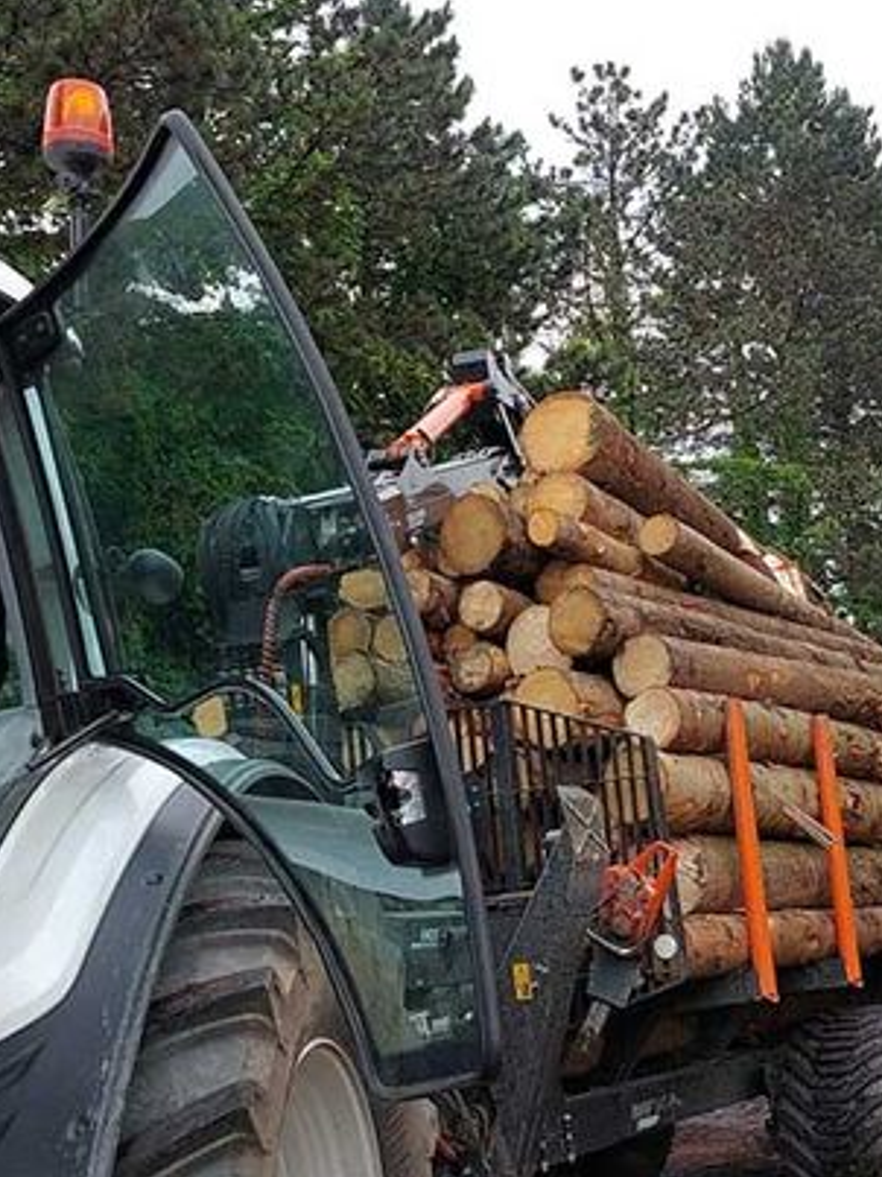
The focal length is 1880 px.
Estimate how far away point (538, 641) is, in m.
6.113
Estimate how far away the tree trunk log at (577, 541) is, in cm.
612.9
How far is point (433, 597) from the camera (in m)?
6.141
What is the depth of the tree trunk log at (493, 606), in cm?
609.0
